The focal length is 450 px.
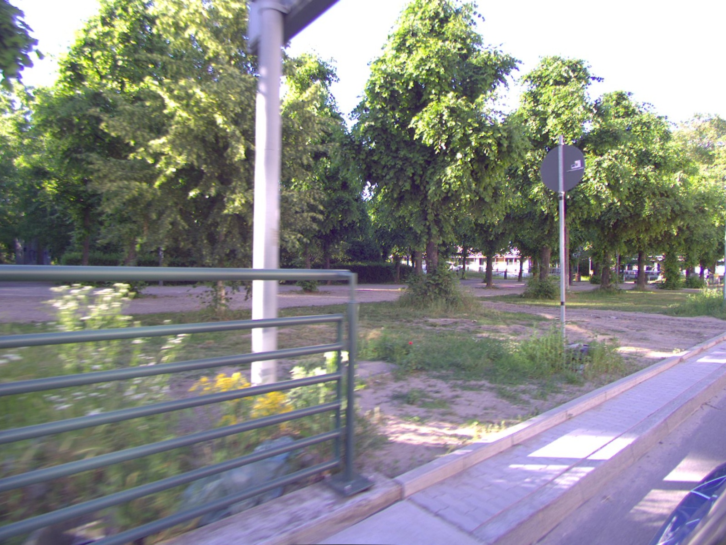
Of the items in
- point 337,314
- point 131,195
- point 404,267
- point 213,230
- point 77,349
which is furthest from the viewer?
point 404,267

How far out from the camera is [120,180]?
756 cm

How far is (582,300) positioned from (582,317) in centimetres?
652

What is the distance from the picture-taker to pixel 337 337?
759cm

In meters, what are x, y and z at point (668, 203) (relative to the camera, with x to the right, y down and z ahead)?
(13.79, -3.00, 20.97)

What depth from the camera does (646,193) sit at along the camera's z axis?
76.2 ft

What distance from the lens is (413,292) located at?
1397 centimetres

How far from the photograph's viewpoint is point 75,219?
783 inches

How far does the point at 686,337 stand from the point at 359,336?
6.55 m

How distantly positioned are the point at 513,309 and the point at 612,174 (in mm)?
6936

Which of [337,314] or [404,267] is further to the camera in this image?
[404,267]

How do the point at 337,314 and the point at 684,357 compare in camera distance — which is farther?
the point at 337,314

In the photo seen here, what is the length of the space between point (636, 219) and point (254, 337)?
20.9 metres

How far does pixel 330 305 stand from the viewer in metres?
13.1

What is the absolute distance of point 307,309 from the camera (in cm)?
1246

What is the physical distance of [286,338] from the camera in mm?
7558

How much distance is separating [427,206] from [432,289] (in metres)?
2.53

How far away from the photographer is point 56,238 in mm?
26744

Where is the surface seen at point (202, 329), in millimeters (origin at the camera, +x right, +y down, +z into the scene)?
(-2919, 1006, 8056)

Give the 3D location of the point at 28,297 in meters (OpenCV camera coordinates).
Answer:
(-10.09, 0.72, 13.14)

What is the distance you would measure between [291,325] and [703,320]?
11076 mm

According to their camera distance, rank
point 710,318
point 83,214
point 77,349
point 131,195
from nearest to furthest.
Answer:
point 77,349 < point 131,195 < point 710,318 < point 83,214

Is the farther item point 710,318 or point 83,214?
point 83,214
